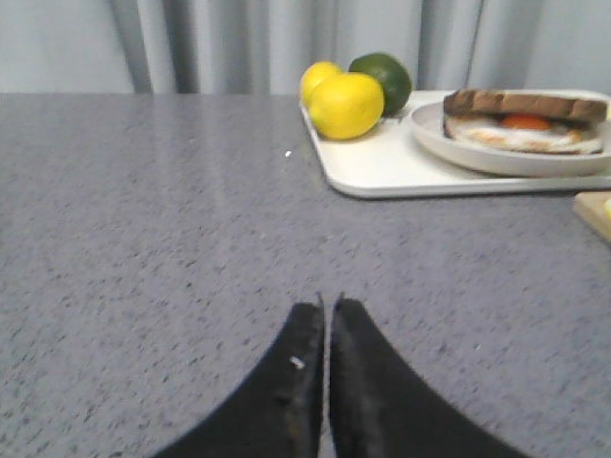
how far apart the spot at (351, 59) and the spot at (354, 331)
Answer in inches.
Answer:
Roughly 26 in.
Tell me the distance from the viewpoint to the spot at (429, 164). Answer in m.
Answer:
Looks like 0.51 m.
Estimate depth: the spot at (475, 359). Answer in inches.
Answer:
It's roughly 11 in from the lens.
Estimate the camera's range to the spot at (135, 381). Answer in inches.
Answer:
It's about 11 in away.
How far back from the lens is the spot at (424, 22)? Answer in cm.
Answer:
Close to 71 cm.
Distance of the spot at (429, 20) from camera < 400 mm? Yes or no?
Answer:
No.
